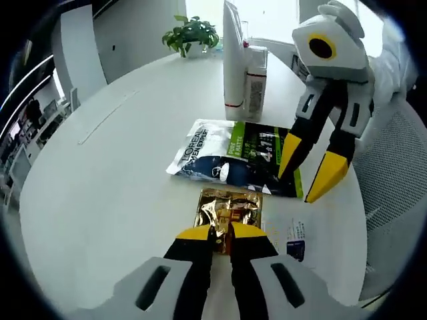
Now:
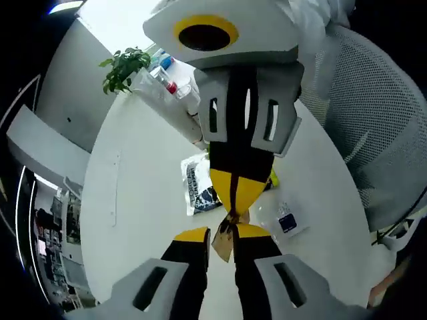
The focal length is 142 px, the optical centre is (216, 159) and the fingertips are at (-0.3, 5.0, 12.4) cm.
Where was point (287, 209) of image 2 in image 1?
[302, 233]
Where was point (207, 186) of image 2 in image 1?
[212, 153]
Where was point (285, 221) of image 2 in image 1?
[294, 248]
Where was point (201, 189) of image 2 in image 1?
[204, 152]
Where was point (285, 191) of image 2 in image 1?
[306, 210]
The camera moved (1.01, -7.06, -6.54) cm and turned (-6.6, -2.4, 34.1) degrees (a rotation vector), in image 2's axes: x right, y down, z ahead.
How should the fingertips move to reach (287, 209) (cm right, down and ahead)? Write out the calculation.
Same point in image 1: (302, 233)
Lens distortion: too large to triangulate
Depth by eye ≈ 17.5 cm
Right of the camera ≈ 10.2 cm
Down from the camera ≈ 7.0 cm
From the fingertips = (right, down, depth) - fingertips = (10.2, 7.0, 17.5) - (-0.3, 5.0, 12.4) = (10.5, 2.0, 5.1) cm
Between the fingers? no
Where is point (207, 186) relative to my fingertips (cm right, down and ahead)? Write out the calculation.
Same point in image 1: (212, 153)
Lens distortion: small
With the camera's turn undone = (212, 153) rotated by (6.6, 2.4, -34.1) degrees = (210, 139)
Shift in y = 139 - 186 = -47 px
Pixels from centre = 139 - 159 = -20 px
Depth = (focal length × move down - pixels from centre × move ahead) / shift = (142 × (-7.06) - (-20) × (-6.54)) / (-47) = (-1002.52 - 130.8) / (-47) = -1133.32 / (-47) = 24.1 cm
Right of the camera = (x - centre x) × depth / focal length = (207 - 216) × 24.1 / 142 = -1.5 cm
Down from the camera = (y - centre y) × depth / focal length = (186 - 159) × 24.1 / 142 = 4.6 cm
From the fingertips = (right, down, depth) - fingertips = (-1.5, 4.6, 24.1) - (-0.3, 5.0, 12.4) = (-1.2, -0.4, 11.7) cm
Between the fingers? no
